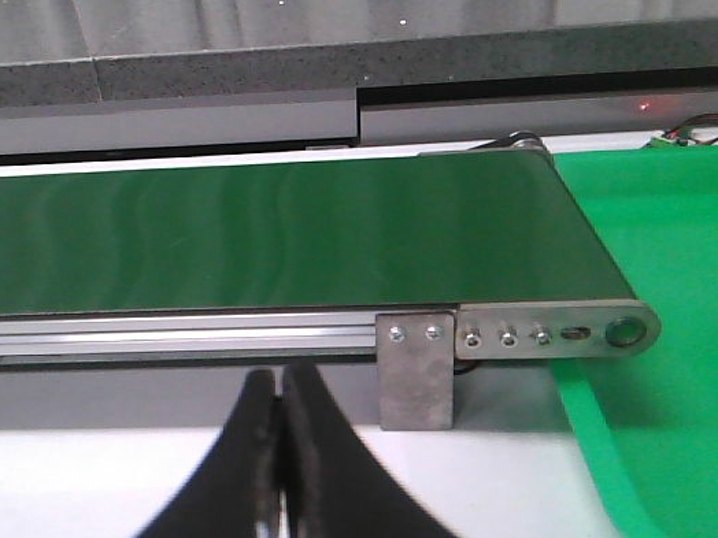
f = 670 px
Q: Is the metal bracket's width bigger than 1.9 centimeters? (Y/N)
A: Y.
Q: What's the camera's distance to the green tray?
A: About 27.3 centimeters.
